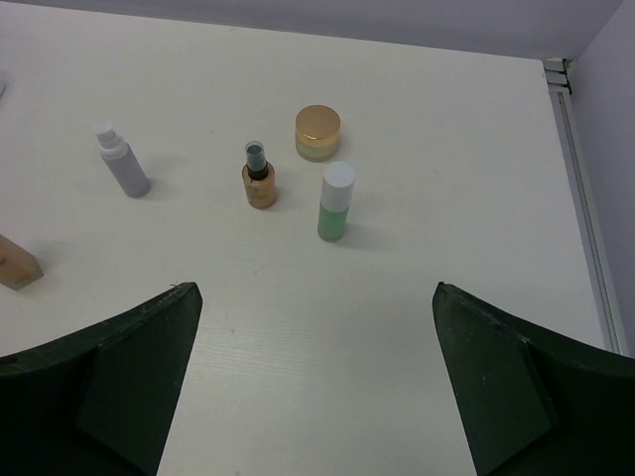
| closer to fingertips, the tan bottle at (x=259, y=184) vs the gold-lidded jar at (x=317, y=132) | The tan bottle. |
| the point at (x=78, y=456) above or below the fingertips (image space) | Below. |
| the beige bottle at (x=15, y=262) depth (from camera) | 15 in. |
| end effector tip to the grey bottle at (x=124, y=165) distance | 14 in. |
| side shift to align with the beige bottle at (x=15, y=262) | 12 in to the left. |
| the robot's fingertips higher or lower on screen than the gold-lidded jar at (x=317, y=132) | Lower. |
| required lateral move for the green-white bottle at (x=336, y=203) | Right. |
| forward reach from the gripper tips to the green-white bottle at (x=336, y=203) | 7 in. |
